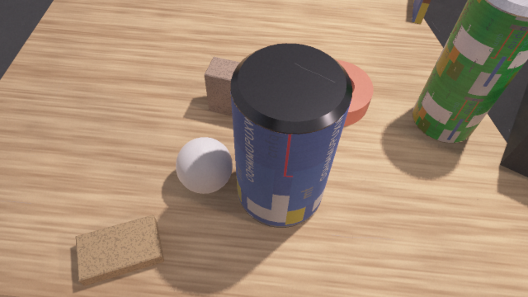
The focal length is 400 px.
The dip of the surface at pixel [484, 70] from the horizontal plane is 90 degrees.
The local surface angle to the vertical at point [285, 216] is 0 degrees.
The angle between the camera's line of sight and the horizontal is 55 degrees.
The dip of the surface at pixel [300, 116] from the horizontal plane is 0 degrees.
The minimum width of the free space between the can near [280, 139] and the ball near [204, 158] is 0.4 centimeters.
